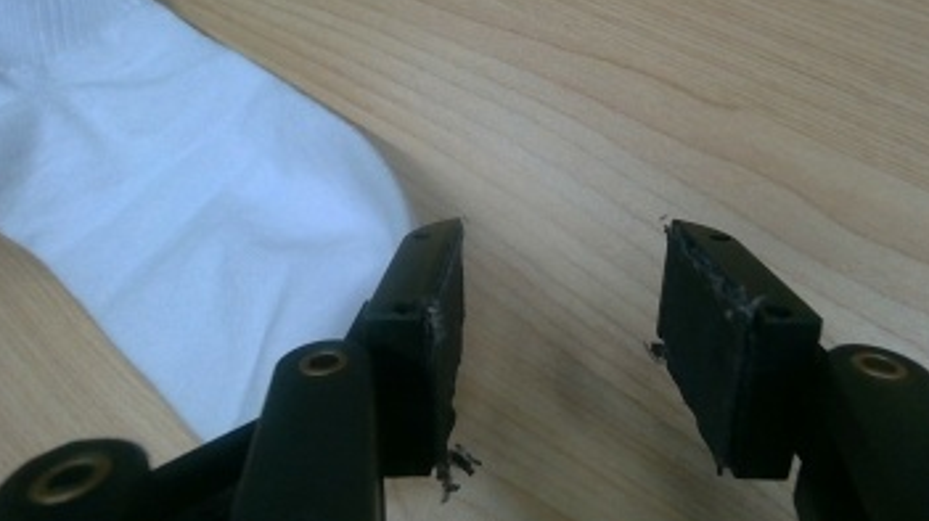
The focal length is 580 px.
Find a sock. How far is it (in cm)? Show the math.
Pixel: (194, 194)
Endpoints: (33, 253), (224, 48)
Apparent size = √((224 − 33)² + (253 − 48)²) = 280 px
Real size ≈ 8.4 cm
Distance from the camera = focal length × real size ÷ apparent size = 580 × 8.4 ÷ 280 = 17.4 cm
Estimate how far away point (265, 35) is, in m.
0.194
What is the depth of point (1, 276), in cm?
16.8
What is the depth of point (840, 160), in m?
0.150
